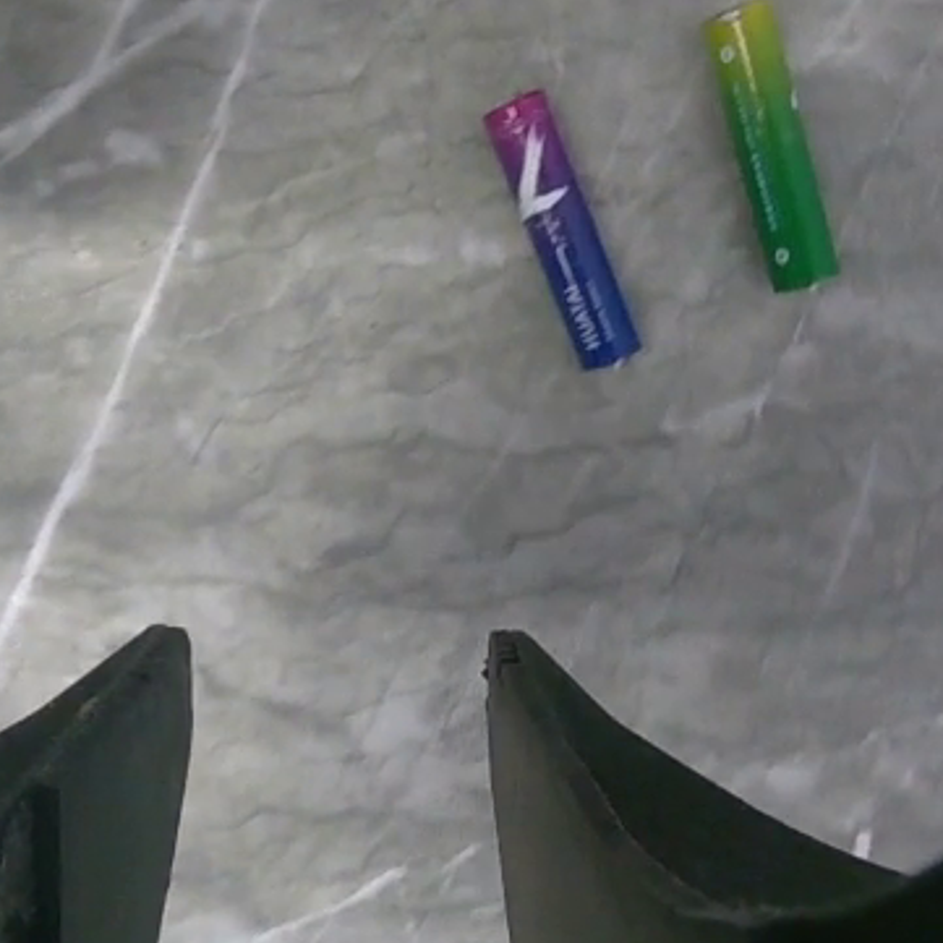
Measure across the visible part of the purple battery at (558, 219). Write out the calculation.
Actual span ≈ 4.3 cm
Edges: (511, 100), (617, 364)
Span in the image = √((617 - 511)² + (364 - 100)²) = 284 px
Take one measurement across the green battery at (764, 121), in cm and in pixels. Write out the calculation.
Actual span ≈ 4.2 cm
Edges: (736, 9), (806, 288)
Span in the image = √((806 - 736)² + (288 - 9)²) = 288 px
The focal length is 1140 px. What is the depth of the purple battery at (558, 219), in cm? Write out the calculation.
Depth = focal length × actual span / span in the image = 1140 × 4.3 / 284 = 17.3 cm
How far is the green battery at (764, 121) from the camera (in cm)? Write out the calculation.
Depth = focal length × actual span / span in the image = 1140 × 4.2 / 288 = 16.6 cm
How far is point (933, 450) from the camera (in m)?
0.19
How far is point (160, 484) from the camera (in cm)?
19.3
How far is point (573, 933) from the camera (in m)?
0.08
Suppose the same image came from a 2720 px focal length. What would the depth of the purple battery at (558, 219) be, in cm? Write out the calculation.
Depth = focal length × actual span / span in the image = 2720 × 4.3 / 284 = 41.2 cm
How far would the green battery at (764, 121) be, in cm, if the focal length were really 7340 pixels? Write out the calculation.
Depth = focal length × actual span / span in the image = 7340 × 4.2 / 288 = 107.0 cm
